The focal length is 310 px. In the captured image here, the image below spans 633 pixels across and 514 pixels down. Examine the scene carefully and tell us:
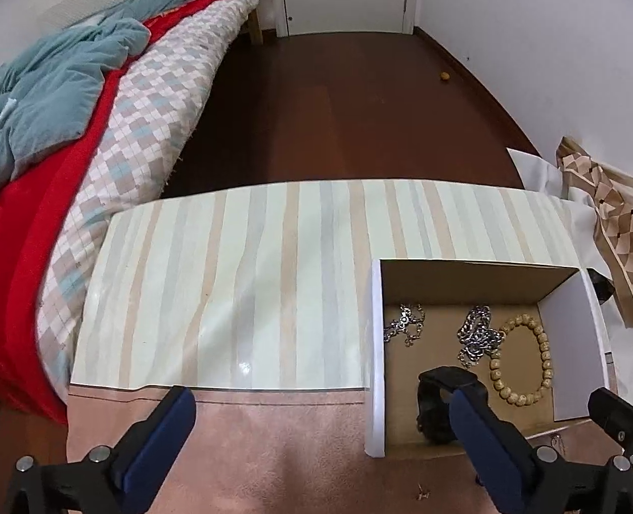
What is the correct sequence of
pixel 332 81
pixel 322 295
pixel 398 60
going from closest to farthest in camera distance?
pixel 322 295, pixel 332 81, pixel 398 60

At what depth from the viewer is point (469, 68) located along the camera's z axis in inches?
49.54

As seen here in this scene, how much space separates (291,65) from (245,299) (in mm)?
1601

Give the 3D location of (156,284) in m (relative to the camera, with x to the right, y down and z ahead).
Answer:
(-0.157, 0.023, 0.276)

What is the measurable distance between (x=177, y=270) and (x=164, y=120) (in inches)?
12.13

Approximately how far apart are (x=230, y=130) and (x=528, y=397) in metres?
1.24

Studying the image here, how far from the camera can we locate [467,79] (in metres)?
1.29

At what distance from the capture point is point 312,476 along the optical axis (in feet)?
0.61

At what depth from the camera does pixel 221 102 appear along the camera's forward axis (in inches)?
49.77

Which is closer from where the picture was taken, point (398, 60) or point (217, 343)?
point (217, 343)

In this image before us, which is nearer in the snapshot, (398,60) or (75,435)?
(75,435)

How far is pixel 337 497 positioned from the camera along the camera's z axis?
17.6 cm

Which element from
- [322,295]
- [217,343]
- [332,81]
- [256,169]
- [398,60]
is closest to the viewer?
[217,343]

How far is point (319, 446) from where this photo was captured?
19.8 cm

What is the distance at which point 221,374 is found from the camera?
0.23 meters

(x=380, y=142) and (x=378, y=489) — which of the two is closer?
(x=378, y=489)

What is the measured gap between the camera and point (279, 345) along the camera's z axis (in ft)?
0.79

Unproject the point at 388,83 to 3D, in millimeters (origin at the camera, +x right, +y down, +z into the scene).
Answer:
(333, -846, 1297)

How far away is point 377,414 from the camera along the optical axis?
0.15 m

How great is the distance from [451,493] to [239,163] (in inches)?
41.45

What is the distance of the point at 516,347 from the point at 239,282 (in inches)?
9.98

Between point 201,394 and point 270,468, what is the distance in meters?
0.08

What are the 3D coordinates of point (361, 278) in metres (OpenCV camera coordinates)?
(0.039, 0.018, 0.268)
